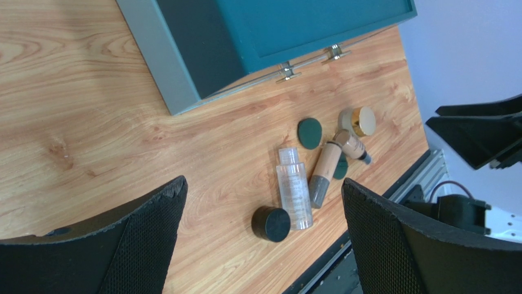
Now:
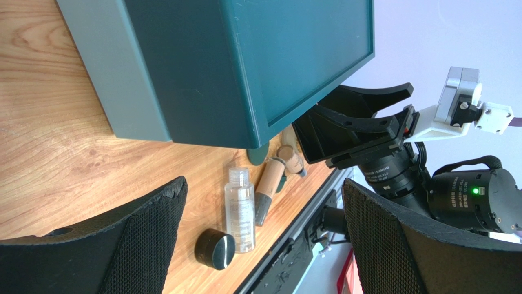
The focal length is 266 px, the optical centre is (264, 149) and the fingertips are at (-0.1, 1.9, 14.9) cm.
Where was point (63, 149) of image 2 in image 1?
[135, 125]
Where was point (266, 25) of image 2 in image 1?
out of view
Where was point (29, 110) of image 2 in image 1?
[112, 96]
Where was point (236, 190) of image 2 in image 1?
[285, 167]
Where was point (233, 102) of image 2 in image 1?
[225, 40]
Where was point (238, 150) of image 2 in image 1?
[288, 134]
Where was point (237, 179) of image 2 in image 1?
[286, 156]
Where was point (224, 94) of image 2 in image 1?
[219, 36]
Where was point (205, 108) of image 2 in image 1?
[212, 56]
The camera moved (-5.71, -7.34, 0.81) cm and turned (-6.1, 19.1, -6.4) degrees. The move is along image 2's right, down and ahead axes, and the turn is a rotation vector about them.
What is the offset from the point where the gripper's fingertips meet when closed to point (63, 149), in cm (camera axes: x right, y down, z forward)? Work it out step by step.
In image 1: (135, 125)
Lens distortion: small
Without the rotation = (135, 125) rotated by (6.1, -19.1, 6.4) degrees = (0, 61)
Parallax in y = 61 − 149 = -88 px
Pixels from centre = 61 − 149 = -88 px
Depth = (focal length × move down − pixels from centre × move ahead) / parallax = (266 × (-7.34) − (-88) × 0.81) / (-88) = (-1952.44 − (-71.28)) / (-88) = -1881.16 / (-88) = 21.4 cm
Right of the camera ≈ -16.4 cm
Down from the camera ≈ 0.0 cm
Offset = (right, down, depth) − fingertips = (-16.4, 0.0, 21.4) − (-0.1, 1.9, 14.9) = (-16.3, -1.9, 6.5) cm
Would closing now pinch that exact spot? no
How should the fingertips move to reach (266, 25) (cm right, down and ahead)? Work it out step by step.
In image 1: out of view, so can't triangulate
Depth ≈ 16.2 cm
Right of the camera = (x − centre x) × depth / focal length = (266 − 264) × 16.2 / 266 = 0.1 cm
Down from the camera = (y − centre y) × depth / focal length = (25 − 149) × 16.2 / 266 = -7.6 cm
Offset = (right, down, depth) − fingertips = (0.1, -7.6, 16.2) − (-0.1, 1.9, 14.9) = (0.2, -9.5, 1.3) cm
Would closing now pinch that exact spot? no
